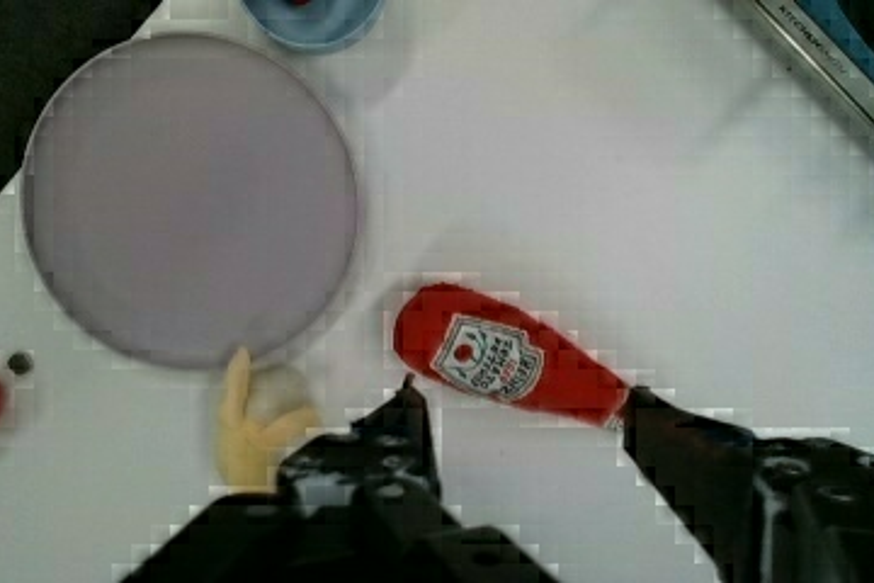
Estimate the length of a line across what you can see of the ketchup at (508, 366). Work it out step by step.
Real span ~ 6.5 cm
Edges: (496, 398), (529, 314)
Apparent span = sqrt((529 - 496)**2 + (398 - 314)**2) = 90 px
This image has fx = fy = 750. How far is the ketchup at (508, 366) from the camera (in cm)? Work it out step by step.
Distance = focal length * real span / apparent span = 750 * 6.5 / 90 = 54.2 cm
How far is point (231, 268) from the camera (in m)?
0.562
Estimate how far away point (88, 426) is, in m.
0.568
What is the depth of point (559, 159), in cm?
57.1
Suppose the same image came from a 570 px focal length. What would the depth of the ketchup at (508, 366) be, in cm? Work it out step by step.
Distance = focal length * real span / apparent span = 570 * 6.5 / 90 = 41.2 cm
